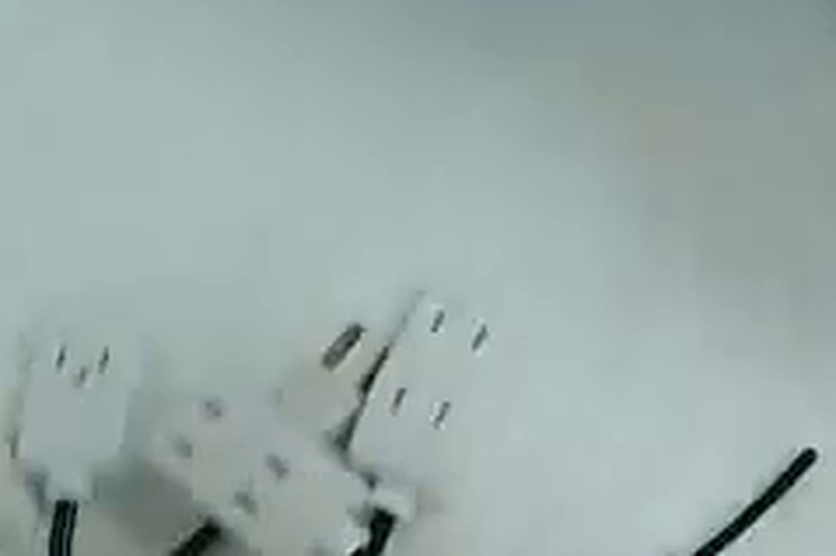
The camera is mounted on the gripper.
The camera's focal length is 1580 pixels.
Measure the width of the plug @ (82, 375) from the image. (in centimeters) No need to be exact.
3 cm
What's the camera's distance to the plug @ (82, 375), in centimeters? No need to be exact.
44 cm
